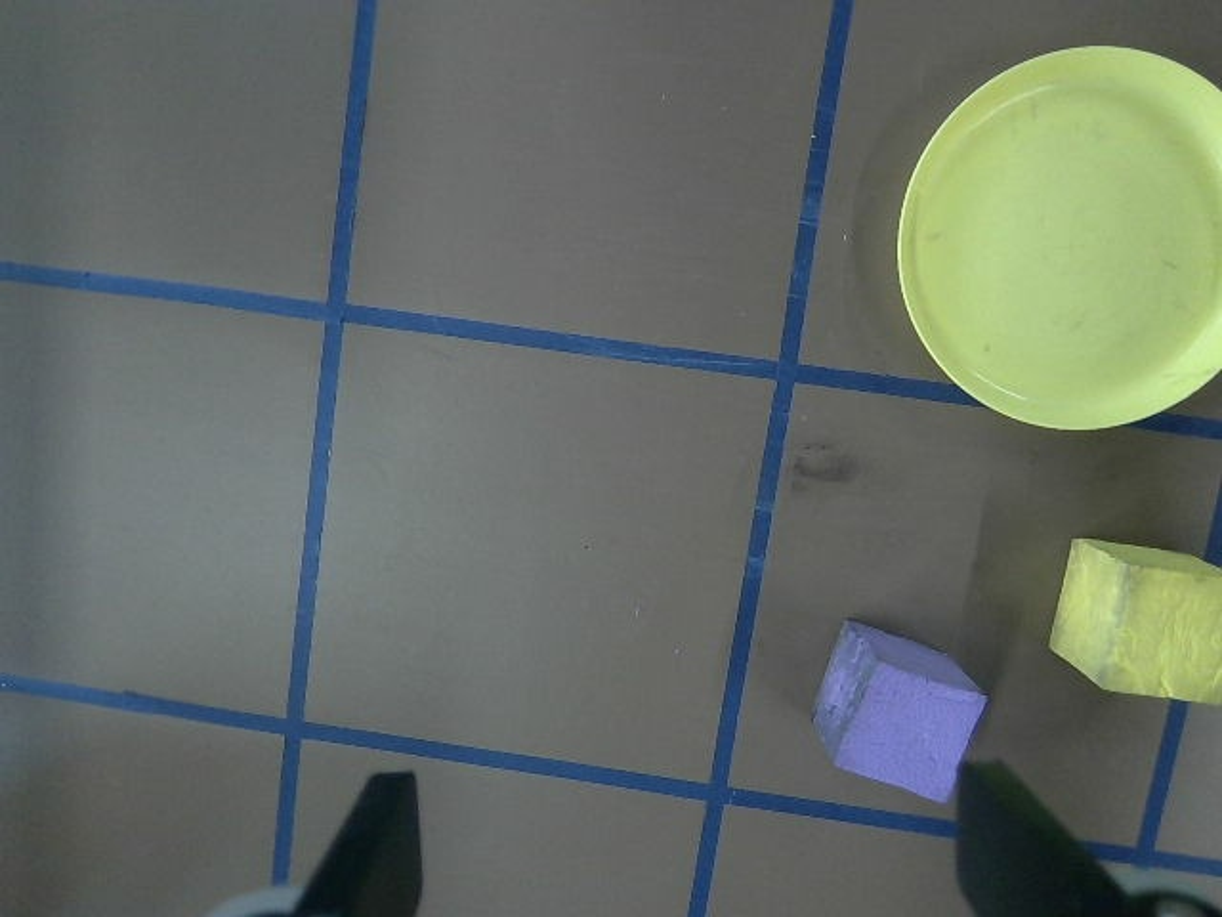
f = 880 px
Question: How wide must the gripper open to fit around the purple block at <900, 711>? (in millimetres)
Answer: Around 81 millimetres across.

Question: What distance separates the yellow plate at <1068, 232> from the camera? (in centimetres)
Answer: 44.6 centimetres from the camera.

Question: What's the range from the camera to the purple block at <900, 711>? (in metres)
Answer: About 0.419 metres.

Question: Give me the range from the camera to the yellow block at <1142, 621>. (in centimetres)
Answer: Around 41.2 centimetres.

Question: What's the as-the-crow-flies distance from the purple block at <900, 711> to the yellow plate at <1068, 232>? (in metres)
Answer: 0.254 metres or so.

